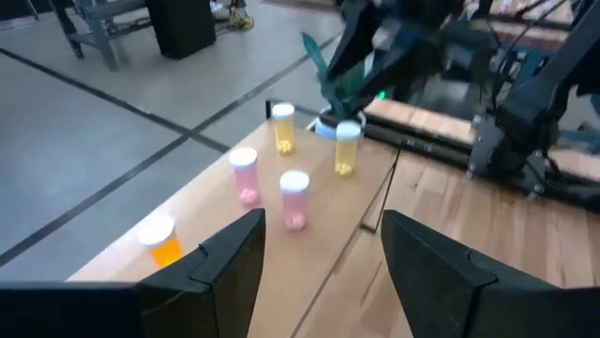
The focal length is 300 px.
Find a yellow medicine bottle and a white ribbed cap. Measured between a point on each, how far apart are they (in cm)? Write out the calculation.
Yellow medicine bottle: pixel (282, 111), depth ≈ 37.4 cm
White ribbed cap: pixel (349, 127), depth ≈ 35.2 cm
Difference in the image plane ≈ 8.2 cm
Depth difference = 37.4 − 35.2 = 2.2 cm
Total distance = √(difference in the image plane² + depth difference²) = √(8.2² + 2.2²) = 8.5 cm
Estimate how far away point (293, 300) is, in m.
0.26
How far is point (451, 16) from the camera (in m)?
0.30
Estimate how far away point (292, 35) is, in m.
3.63
